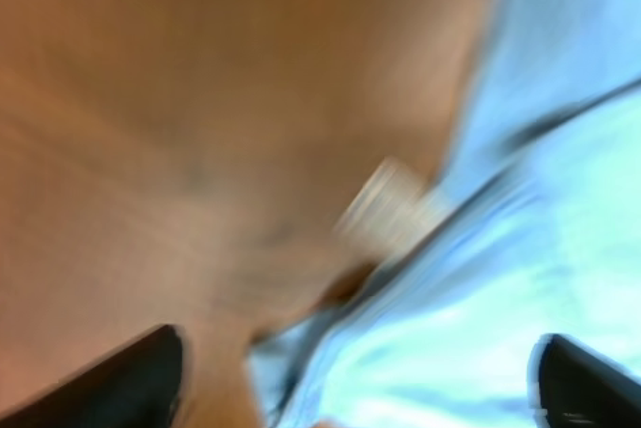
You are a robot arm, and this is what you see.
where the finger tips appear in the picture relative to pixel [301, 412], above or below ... above
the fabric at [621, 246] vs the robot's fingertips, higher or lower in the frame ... higher
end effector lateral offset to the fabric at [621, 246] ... 10 centimeters to the right
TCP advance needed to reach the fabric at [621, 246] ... 8 centimeters
